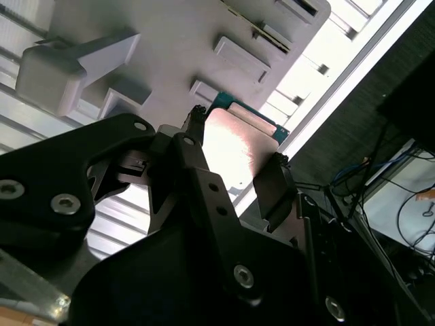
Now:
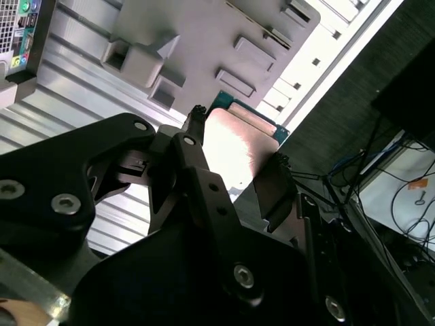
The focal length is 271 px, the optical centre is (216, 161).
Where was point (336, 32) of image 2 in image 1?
[351, 29]
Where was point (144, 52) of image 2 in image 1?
[48, 61]
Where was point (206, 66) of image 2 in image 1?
[178, 74]
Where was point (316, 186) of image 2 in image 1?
[317, 196]
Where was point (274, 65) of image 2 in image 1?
[267, 74]
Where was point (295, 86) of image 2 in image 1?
[295, 101]
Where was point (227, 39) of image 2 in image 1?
[204, 39]
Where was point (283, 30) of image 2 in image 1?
[280, 27]
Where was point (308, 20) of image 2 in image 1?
[314, 12]
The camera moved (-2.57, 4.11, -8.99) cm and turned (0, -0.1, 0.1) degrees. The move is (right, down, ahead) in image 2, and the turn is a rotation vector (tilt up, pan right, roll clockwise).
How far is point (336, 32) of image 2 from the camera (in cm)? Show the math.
Match in image 1: (351, 29)
Lens distortion: small
Without the rotation = (351, 29) rotated by (0, 0.1, -0.1) degrees = (351, 29)
Shift in x = 351 - 336 = 15 px
Pixels from centre = 351 - 216 = 135 px
Depth = (focal length * move right - pixels from centre * move ahead) / shift = (271 * (-2.57) - 135 * (-8.99)) / 15 = (-696.47 - (-1213.65)) / 15 = 517.18 / 15 = 34.5 cm
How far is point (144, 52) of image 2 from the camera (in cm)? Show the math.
Match in image 1: (48, 61)
Lens distortion: small
Without the rotation = (48, 61) rotated by (0, 0.1, -0.1) degrees = (48, 61)
Shift in x = 48 - 144 = -96 px
Pixels from centre = 48 - 216 = -168 px
Depth = (focal length * move right - pixels from centre * move ahead) / shift = (271 * (-2.57) - (-168) * (-8.99)) / (-96) = (-696.47 - 1510.32) / (-96) = -2206.79 / (-96) = 23.0 cm
